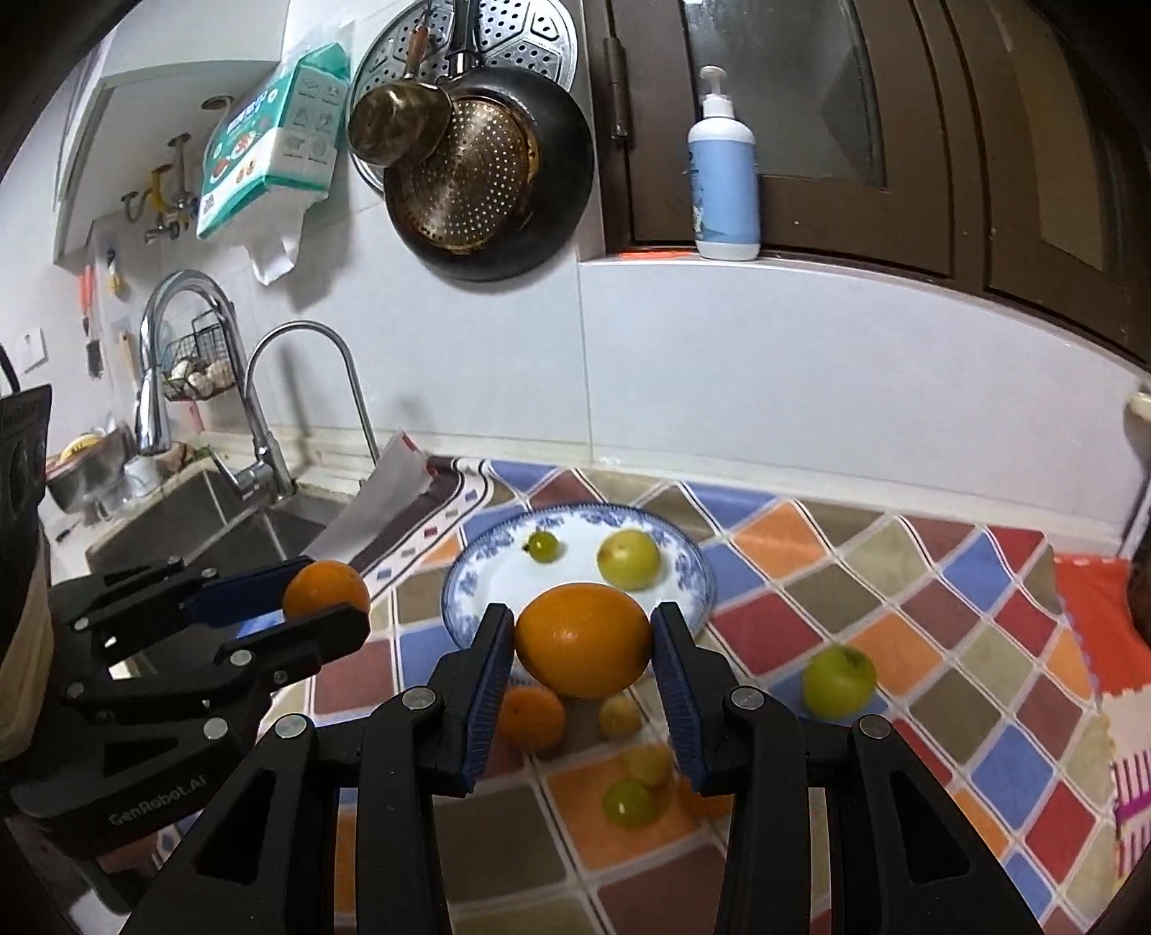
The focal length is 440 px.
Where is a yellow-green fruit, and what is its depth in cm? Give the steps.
Pixel: (629, 559)
Edges: (596, 559), (661, 559)
Size in the image = 661 - 596 = 65 px
True size: about 4.9 cm
Depth = focal length * true size / size in the image = 440 * 4.9 / 65 = 33.2 cm
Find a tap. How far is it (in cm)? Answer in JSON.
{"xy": [270, 475], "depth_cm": 55.0}
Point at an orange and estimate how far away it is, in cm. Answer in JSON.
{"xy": [581, 637], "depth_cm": 10.4}
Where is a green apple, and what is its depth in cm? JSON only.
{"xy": [841, 673], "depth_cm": 21.4}
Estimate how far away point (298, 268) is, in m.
0.467
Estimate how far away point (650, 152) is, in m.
0.336
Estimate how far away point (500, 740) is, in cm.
24.2
